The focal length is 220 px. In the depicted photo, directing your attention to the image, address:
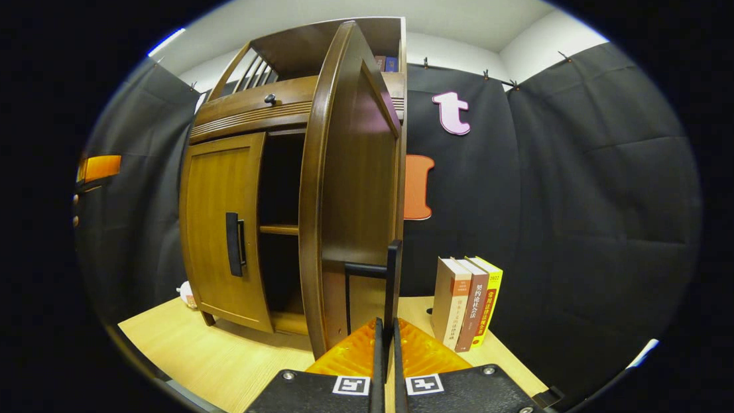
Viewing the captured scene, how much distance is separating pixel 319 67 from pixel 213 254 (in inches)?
38.29

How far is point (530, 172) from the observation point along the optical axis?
0.847m

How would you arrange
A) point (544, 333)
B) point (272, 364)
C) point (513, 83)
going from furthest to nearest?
point (513, 83) > point (544, 333) > point (272, 364)

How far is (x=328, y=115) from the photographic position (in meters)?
0.119

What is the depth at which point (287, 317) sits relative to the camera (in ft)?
1.557

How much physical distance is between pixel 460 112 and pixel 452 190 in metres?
0.491

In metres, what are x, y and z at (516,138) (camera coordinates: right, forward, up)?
(0.828, 0.924, 0.453)

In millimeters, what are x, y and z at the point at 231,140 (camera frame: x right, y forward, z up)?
(-319, 401, 177)

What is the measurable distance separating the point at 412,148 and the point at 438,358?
969mm

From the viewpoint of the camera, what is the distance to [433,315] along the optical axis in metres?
0.619

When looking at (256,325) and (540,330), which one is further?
(540,330)

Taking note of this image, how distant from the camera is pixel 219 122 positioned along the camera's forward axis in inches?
15.78

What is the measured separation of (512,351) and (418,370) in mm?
1280

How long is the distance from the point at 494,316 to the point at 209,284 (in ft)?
4.231

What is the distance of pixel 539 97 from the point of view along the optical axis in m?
0.723

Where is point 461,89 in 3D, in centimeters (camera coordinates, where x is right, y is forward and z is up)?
(51.2, 95.1, 76.7)

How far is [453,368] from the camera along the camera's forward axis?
60mm

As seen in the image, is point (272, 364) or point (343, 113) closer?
point (343, 113)

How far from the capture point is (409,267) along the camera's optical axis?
3.037 ft

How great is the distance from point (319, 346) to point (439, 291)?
563 millimetres

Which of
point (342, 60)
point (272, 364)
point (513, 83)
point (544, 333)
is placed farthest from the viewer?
point (513, 83)

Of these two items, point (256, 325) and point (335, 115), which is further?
point (256, 325)

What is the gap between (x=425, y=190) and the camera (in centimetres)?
92.1
